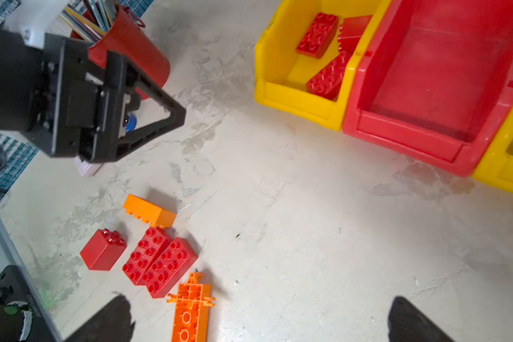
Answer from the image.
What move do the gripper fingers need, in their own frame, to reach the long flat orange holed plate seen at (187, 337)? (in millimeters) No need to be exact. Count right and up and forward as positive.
-79, -190, 114

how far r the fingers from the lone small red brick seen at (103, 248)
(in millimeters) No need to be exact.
329

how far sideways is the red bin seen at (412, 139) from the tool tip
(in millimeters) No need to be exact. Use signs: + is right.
147

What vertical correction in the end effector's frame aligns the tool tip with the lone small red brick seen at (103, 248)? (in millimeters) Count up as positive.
-155

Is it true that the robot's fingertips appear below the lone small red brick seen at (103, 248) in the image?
yes

